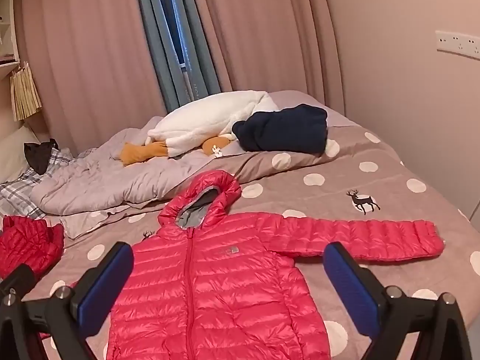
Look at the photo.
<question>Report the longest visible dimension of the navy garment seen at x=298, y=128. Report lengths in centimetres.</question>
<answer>33 cm</answer>
